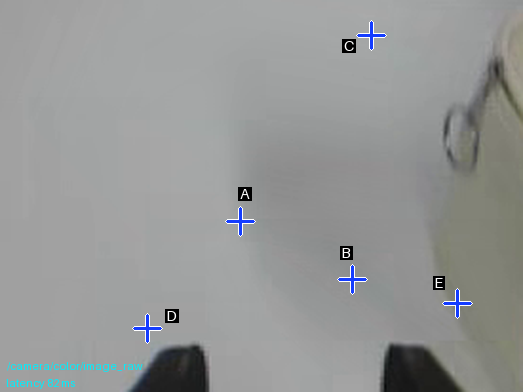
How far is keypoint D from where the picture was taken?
17.8 in.
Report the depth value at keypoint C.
24.5 in.
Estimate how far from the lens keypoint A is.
19.8 in.
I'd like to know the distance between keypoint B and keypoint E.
2.1 in.
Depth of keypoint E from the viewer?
18.3 in.
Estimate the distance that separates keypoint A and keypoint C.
7.5 in.
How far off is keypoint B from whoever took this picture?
18.9 in.
